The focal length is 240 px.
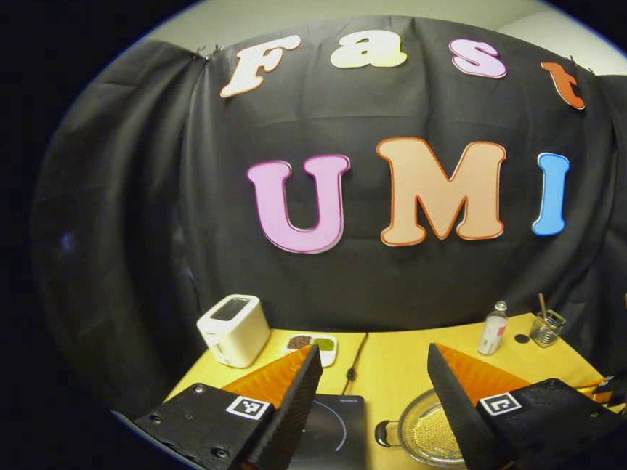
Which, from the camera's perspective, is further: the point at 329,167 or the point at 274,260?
the point at 274,260

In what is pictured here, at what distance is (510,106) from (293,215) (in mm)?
748

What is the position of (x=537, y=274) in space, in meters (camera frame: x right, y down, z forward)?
(0.677, 0.135, 0.456)

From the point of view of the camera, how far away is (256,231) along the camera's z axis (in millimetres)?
698

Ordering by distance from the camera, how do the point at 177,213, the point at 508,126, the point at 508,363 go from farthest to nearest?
the point at 177,213 > the point at 508,126 > the point at 508,363

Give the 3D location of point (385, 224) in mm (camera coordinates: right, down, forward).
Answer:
(182, -30, 572)

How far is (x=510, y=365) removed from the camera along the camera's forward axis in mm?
334

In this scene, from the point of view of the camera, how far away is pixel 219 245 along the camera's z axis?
75.0cm

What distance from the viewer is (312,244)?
0.649 metres

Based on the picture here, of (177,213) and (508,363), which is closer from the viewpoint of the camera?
(508,363)

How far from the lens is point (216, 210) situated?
729mm

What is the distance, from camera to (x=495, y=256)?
50.0 centimetres

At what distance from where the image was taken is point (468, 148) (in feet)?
1.490

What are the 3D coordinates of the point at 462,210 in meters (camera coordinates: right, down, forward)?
(0.370, -0.076, 0.495)

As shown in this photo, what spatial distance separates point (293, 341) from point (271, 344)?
2.91 inches

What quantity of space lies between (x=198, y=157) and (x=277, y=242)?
0.458 m

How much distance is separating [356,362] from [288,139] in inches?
28.29

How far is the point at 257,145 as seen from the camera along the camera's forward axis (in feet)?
2.129

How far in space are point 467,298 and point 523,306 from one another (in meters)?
0.243

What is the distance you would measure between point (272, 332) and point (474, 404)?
747 mm

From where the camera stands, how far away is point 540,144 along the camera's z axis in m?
0.374

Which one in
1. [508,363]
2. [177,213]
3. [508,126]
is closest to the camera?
[508,363]

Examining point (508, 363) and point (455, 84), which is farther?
point (455, 84)
